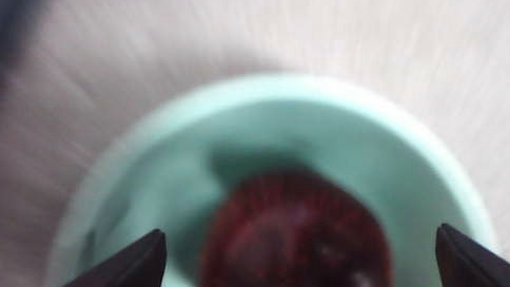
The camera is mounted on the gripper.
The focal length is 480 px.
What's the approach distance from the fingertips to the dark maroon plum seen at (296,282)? Approx. 0.5 cm.
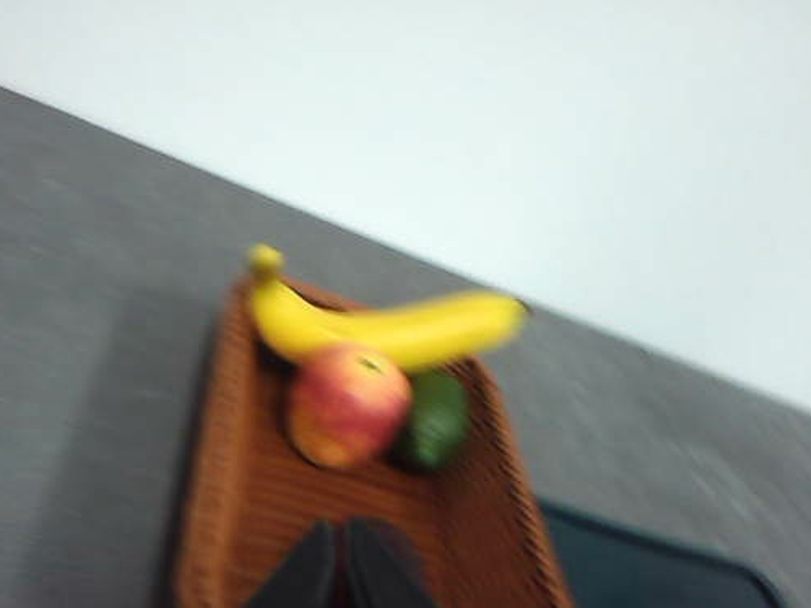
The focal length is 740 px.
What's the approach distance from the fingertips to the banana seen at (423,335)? Approx. 35.2 cm.
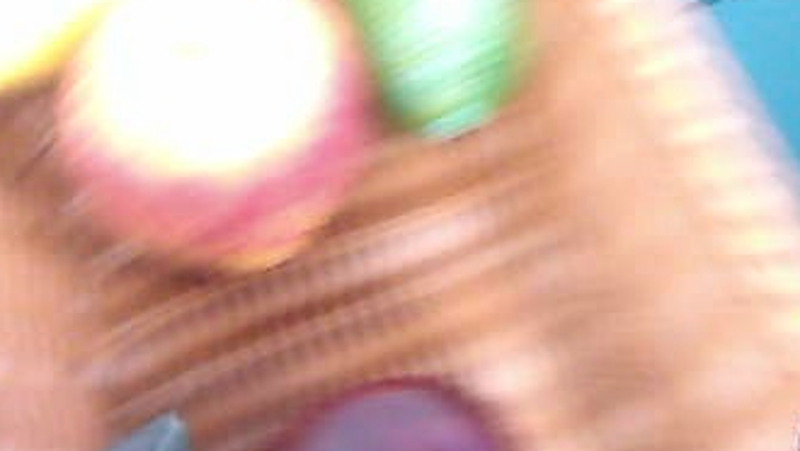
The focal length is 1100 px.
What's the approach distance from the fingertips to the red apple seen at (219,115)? Approx. 13.2 cm.
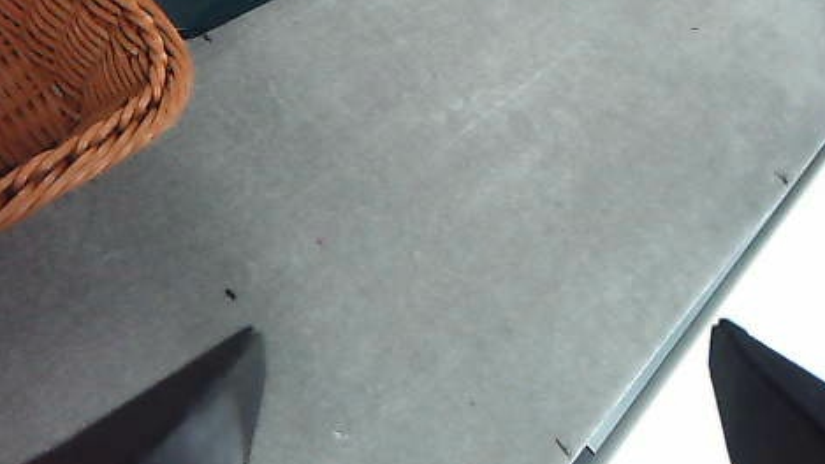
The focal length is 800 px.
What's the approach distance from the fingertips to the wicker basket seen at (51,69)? Approx. 21.1 cm.
